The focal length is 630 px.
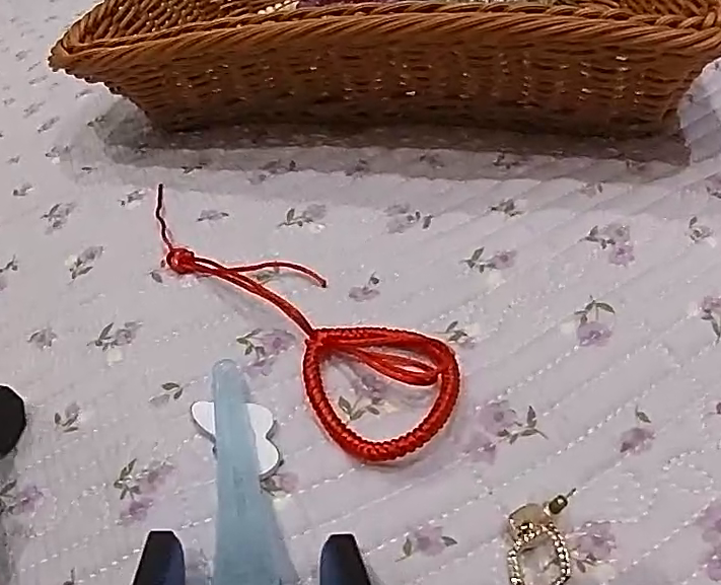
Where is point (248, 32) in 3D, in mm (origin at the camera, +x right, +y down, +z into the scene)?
(-36, -94, 207)

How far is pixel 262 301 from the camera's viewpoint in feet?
0.607

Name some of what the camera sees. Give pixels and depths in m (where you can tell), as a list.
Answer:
- pale blue hair clip [243,517]: 0.127 m
- basket [394,53]: 0.217 m
- red cord bracelet [378,390]

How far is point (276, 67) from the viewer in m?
0.233

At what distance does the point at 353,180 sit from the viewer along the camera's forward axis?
0.755ft

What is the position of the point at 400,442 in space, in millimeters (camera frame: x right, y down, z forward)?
(9, 34, 138)

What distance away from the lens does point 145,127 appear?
0.931 ft

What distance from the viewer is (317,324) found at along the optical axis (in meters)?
0.178

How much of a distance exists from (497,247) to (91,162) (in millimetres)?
182

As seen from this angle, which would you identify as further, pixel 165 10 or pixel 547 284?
pixel 165 10

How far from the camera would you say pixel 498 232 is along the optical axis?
199mm

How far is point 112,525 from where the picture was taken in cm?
13.1

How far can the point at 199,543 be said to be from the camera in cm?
12.5

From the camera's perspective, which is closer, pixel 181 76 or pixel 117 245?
pixel 117 245

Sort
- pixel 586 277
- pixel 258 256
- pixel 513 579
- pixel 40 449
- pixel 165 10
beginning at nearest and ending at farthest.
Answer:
1. pixel 513 579
2. pixel 40 449
3. pixel 586 277
4. pixel 258 256
5. pixel 165 10

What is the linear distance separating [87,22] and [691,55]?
0.843 ft

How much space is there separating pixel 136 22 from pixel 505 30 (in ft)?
0.654

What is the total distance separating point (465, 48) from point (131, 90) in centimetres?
14.3
